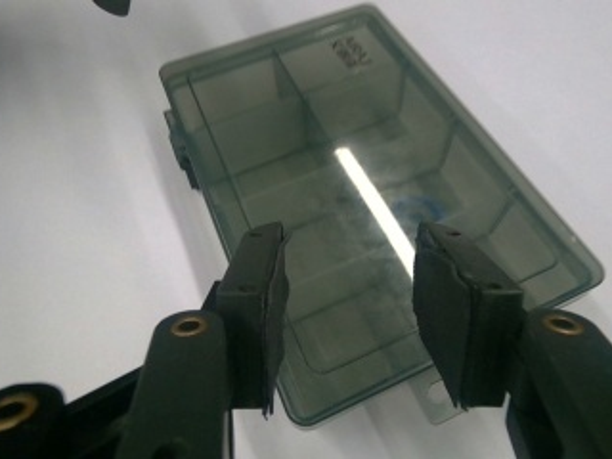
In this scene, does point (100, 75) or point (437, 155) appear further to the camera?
point (100, 75)

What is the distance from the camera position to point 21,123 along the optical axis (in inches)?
11.09

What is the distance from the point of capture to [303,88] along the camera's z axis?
0.226 meters

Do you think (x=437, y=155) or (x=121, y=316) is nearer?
(x=121, y=316)

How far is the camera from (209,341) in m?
0.067

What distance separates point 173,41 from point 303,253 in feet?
0.683

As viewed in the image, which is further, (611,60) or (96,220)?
(611,60)

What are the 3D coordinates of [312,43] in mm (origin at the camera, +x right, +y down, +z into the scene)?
(4, -110, 245)

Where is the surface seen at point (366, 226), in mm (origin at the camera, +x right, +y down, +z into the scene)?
(33, -2, 226)

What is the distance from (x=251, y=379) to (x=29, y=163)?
0.259m

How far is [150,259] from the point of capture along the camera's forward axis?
22.6cm

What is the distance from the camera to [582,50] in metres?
0.286

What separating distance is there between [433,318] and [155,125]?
24.0 cm

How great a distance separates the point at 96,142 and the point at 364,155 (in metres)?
0.171

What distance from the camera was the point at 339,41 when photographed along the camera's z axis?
0.806 ft

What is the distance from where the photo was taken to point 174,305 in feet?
0.697

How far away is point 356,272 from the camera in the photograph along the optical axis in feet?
0.682
